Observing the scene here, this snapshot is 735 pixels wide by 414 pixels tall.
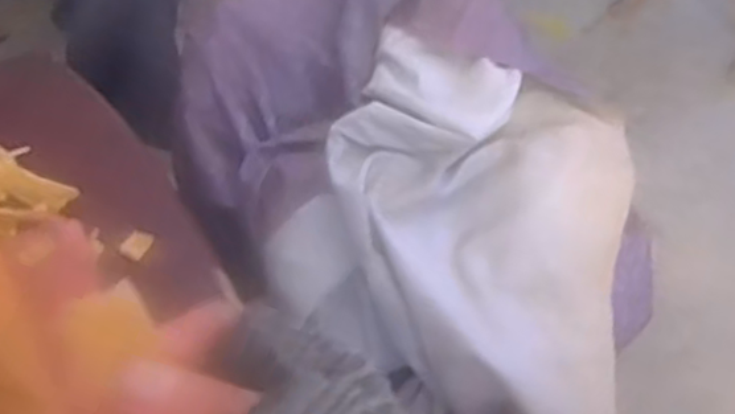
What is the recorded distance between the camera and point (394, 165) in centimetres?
75.2

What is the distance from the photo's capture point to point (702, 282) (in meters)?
1.105

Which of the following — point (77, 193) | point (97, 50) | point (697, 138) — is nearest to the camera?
point (77, 193)

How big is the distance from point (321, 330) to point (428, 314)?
0.287ft

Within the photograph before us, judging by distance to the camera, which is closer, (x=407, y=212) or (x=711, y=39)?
(x=407, y=212)

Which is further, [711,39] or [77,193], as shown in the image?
[711,39]

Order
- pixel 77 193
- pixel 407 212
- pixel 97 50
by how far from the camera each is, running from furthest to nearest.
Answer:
pixel 97 50 → pixel 407 212 → pixel 77 193

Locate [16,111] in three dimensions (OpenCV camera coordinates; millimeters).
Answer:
(-283, -78, 742)

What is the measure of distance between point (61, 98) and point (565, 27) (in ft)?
2.955

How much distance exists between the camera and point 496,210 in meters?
0.765

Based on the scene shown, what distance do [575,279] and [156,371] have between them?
1.810ft

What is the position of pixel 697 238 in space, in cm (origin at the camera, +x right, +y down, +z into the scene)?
(43.4, 4.2, 116.6)

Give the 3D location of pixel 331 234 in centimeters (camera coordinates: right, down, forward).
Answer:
(-2.8, 2.2, 72.6)

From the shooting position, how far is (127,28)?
3.097 ft

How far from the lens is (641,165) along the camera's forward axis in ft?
4.077

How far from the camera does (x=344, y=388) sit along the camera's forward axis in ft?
0.795

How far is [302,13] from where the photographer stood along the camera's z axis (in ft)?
2.733

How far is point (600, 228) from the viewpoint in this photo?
0.767 meters

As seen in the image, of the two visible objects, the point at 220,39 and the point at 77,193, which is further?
the point at 220,39

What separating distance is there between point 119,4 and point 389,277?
0.431m

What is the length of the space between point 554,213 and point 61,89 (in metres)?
0.428

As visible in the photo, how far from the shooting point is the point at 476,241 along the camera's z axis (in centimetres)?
75.1

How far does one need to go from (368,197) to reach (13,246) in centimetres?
25.9
